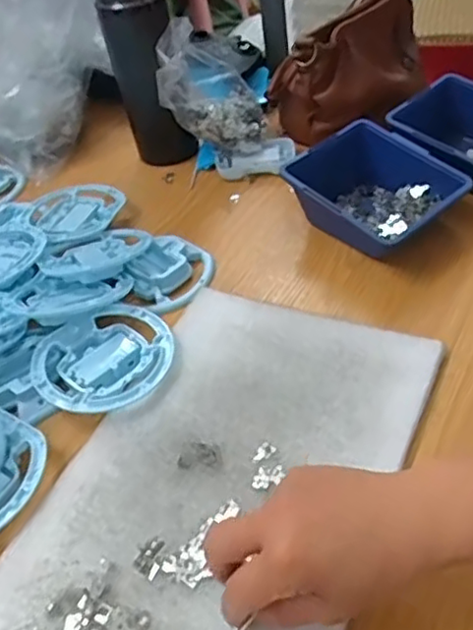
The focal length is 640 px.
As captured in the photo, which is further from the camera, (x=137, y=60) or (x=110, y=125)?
(x=110, y=125)

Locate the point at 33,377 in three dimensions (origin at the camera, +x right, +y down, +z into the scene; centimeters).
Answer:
(-15.2, 4.4, 50.7)

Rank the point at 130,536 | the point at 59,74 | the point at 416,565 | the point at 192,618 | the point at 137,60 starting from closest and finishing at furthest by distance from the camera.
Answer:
1. the point at 416,565
2. the point at 192,618
3. the point at 130,536
4. the point at 137,60
5. the point at 59,74

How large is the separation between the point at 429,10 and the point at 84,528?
1.400 meters

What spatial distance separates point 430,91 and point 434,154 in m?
0.114

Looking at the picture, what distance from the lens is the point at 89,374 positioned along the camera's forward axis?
51.3 centimetres

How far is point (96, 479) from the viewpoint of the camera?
1.503 feet

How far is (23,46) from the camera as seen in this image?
0.714 metres

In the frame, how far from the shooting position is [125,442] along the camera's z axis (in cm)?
47.5

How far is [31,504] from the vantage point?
459 millimetres

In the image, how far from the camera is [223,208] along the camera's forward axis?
2.188ft

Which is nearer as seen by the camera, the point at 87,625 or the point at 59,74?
the point at 87,625

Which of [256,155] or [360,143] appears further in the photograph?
[256,155]

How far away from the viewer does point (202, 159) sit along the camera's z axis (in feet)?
2.338

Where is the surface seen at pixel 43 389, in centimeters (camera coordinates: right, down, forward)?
(-14.1, 5.2, 49.6)

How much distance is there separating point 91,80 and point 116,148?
131 mm

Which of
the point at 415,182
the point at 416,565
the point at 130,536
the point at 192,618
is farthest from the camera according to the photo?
the point at 415,182

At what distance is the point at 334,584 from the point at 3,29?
2.157 feet

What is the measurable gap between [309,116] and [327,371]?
0.329 metres

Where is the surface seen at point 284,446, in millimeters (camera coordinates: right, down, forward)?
(33, 87, 451)

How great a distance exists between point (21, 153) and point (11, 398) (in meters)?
0.363

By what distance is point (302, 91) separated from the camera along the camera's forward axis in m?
0.654

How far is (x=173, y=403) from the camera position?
492 millimetres
